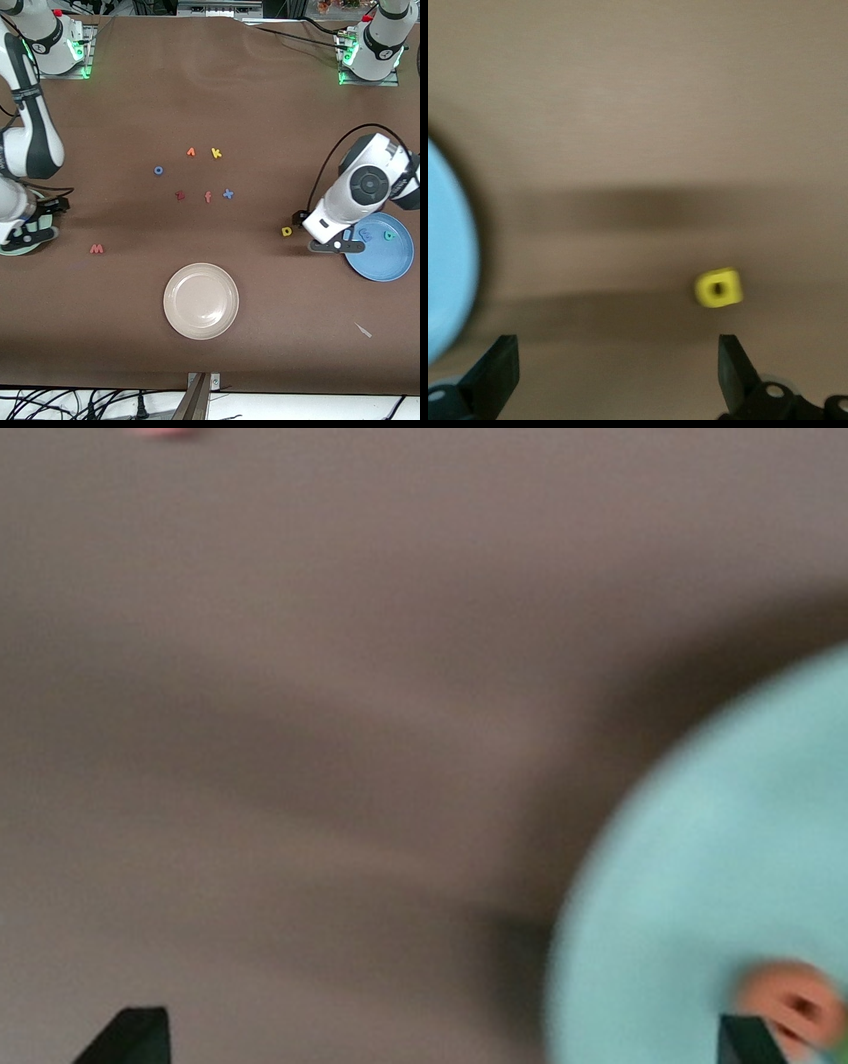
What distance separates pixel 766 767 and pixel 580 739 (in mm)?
44

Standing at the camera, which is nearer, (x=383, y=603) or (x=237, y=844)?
(x=383, y=603)

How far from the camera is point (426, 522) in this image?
0.210 meters

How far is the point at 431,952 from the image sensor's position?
0.250 metres

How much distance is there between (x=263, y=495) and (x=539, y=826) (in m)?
0.103

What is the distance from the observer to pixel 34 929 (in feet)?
0.851

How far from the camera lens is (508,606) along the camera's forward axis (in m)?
0.214

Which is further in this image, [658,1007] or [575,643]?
[658,1007]

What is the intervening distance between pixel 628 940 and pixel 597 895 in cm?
2.1

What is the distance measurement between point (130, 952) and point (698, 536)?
181mm

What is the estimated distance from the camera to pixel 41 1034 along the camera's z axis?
0.272 metres

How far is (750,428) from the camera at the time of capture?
0.194 m

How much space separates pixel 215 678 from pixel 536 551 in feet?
0.272

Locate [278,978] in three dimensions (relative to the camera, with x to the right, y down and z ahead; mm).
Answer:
(-39, 62, 257)

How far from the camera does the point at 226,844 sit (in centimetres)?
24.4

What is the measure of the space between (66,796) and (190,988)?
62mm

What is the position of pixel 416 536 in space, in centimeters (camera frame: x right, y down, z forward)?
(-0.1, -4.8, 21.1)

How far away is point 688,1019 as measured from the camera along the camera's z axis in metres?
0.240

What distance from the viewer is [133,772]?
240 millimetres

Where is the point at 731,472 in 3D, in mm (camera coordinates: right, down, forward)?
(68, -61, 198)
